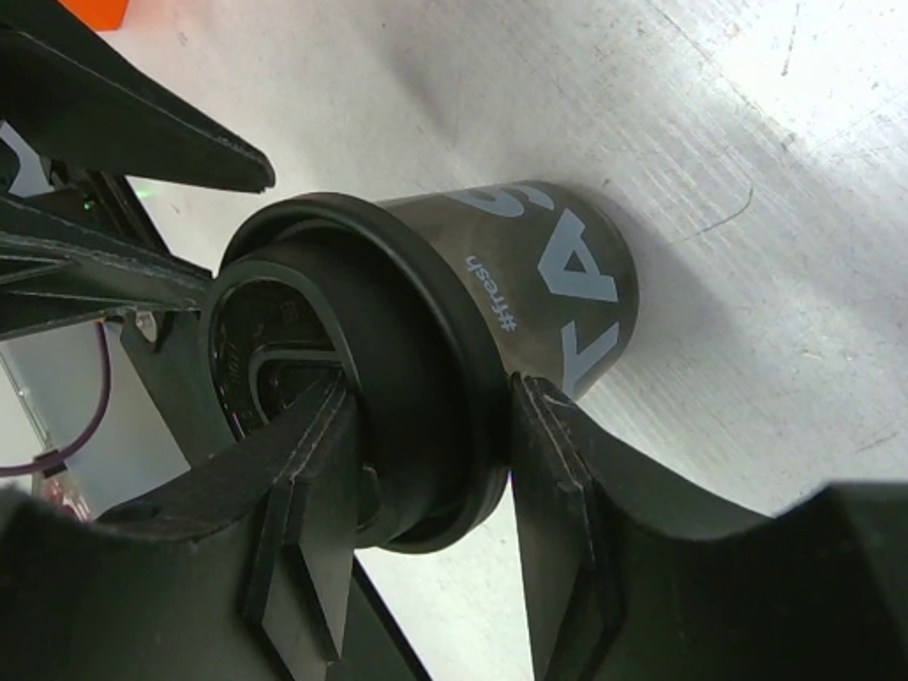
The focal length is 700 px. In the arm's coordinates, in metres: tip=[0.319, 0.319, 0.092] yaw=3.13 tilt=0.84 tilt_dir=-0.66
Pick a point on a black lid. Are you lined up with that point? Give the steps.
Black lid: pixel (365, 383)
Spot straight below the gripper: (598, 266)
Error right in the picture ≈ 0.006 m, ignoring height (the point only appears left of the landing spot because of the viewpoint)
Error up in the picture ≈ 0.007 m, ignoring height (the point only appears below the landing spot because of the viewpoint)
Picture right, in the arm's axes = (cos(yaw), sin(yaw)) = (cos(3.13), sin(3.13)) = (-1.000, 0.012)
Picture up, in the arm's axes = (-sin(yaw), cos(yaw)) = (-0.012, -1.000)
Move = error right × picture right + error up × picture up = 0.006 × (-1.000, 0.012) + 0.007 × (-0.012, -1.000) = (-0.006, -0.007) m
Goal = tip + move = (0.319, 0.319) + (-0.006, -0.007) = (0.313, 0.312) m
Length of the move = √((-0.006)² + (-0.007)²) = 0.009 m
Lined up (within 0.02 m)? 0.009 < 0.02, so yes
